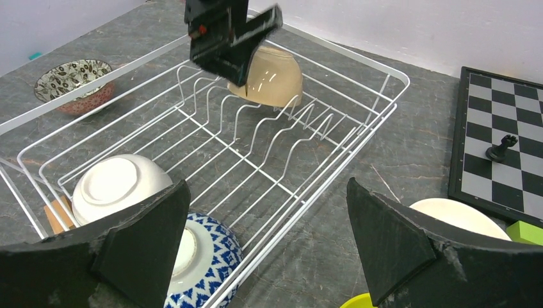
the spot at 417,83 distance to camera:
53 cm
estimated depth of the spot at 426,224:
9 cm
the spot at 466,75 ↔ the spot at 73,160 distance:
68 cm
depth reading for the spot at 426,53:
56 cm
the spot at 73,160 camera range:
41 cm
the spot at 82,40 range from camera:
63 cm
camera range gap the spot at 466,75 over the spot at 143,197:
22 cm
